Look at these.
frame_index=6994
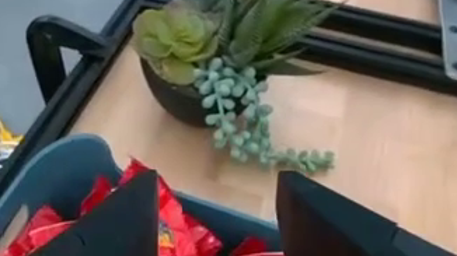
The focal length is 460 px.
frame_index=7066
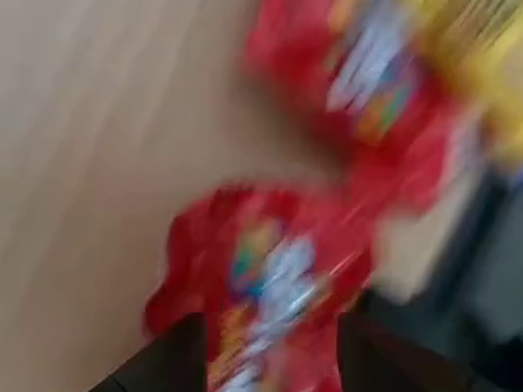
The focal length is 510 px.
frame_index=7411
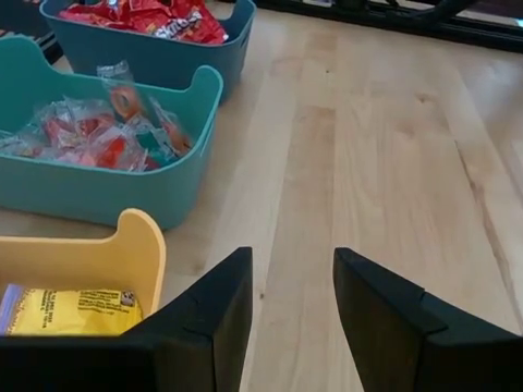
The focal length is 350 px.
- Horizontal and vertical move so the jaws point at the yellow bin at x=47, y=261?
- About 14.1 centimetres left and 4.9 centimetres down.
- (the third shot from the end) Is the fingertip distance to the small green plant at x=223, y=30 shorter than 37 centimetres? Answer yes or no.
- Yes.
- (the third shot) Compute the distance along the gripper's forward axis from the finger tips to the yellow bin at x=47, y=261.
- 8.4 centimetres or so.
